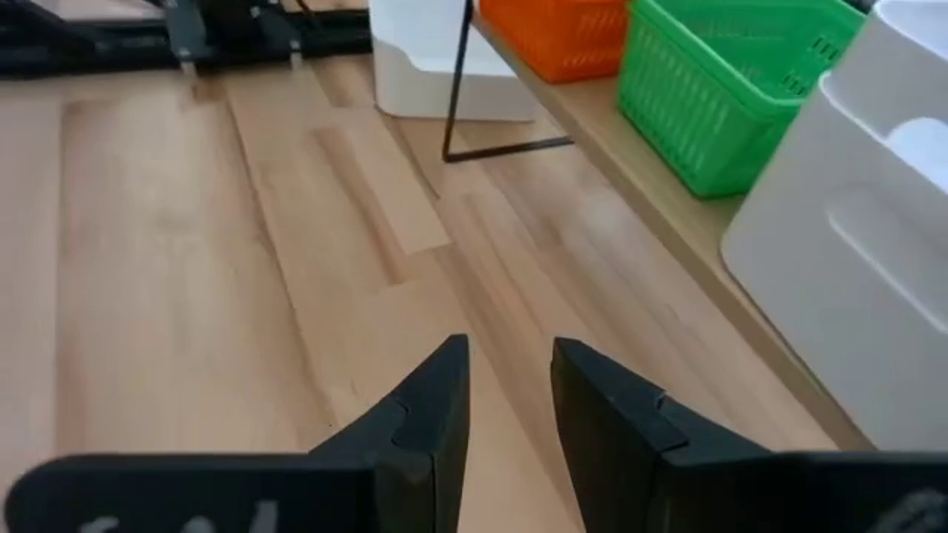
Need depth of the green basket at pixel (x=719, y=108) from the camera. Use centimetres. A rough figure will do. 21 cm.
Need depth of the orange basket at pixel (x=565, y=34) from the camera. Use centimetres. A rough figure will do. 27 cm.
Self-check: in my camera frame, up or down to aim at the orange basket at pixel (x=565, y=34)? Up.
Looking at the image, how far left or right of the fingertips is the orange basket at pixel (x=565, y=34)? Use centimetres. A rough figure will do. 4 cm right.
In this wrist-cam shot, is the green basket at pixel (x=719, y=108) on the left or the right side of the fingers? Right.
how about the green basket at pixel (x=719, y=108), up or down from the gripper axis in the gripper cam? Up.
